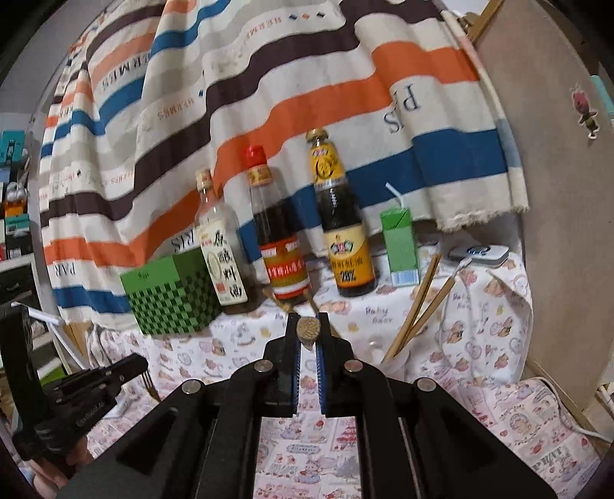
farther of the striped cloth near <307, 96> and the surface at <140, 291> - The surface at <140, 291>
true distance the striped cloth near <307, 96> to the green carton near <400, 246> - 26.5 cm
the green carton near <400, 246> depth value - 30.1 cm
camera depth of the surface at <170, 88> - 33.0 cm
